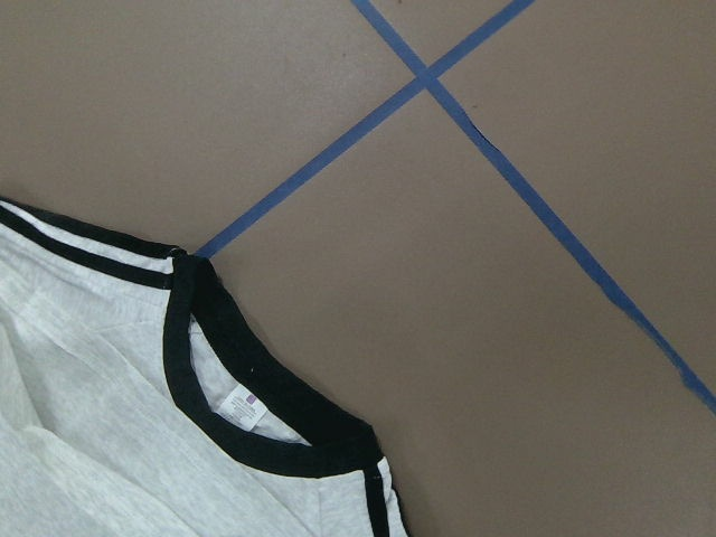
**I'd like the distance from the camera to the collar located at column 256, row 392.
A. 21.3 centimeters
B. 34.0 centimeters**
B

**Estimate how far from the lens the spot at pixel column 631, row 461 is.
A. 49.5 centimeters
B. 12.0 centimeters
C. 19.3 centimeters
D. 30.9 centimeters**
D

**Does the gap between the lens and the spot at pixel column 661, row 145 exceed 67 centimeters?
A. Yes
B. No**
B

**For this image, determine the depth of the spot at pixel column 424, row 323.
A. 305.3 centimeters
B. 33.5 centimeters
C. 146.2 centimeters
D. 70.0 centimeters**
B

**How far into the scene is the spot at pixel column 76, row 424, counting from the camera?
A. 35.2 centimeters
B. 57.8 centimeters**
A

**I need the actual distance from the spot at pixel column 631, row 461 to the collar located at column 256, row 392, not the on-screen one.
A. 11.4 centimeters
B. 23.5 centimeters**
B

